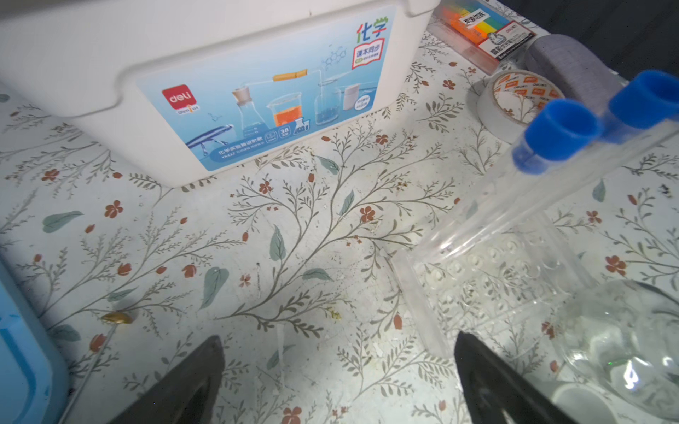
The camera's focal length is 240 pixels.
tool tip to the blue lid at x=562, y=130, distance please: 10.0 cm
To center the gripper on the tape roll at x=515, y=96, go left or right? right
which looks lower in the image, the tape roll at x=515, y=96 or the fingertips the fingertips
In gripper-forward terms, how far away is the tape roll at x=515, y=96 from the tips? 27.3 cm
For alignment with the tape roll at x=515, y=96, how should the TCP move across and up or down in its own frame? 23.0 cm to the right, then 7.5 cm up
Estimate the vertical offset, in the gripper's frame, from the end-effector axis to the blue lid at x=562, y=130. 7.7 cm up
